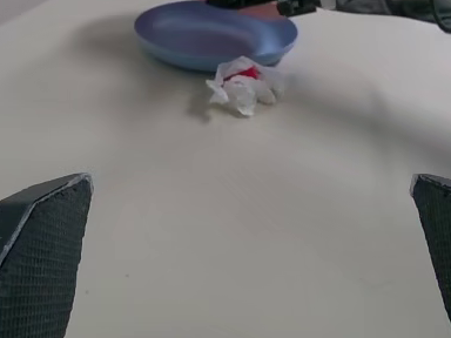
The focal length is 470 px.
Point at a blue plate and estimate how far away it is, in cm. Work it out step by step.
Position in the image: (217, 35)
Edge pixels: (135, 23), (284, 54)
Apparent span = √((284 - 135)² + (54 - 23)²) = 152 px
Physical span ≈ 17.4 cm
Distance from the camera = focal length × physical span / apparent span = 470 × 17.4 / 152 = 53.8 cm
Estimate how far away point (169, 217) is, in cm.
30.4
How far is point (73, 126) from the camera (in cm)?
39.2
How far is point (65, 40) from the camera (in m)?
0.54
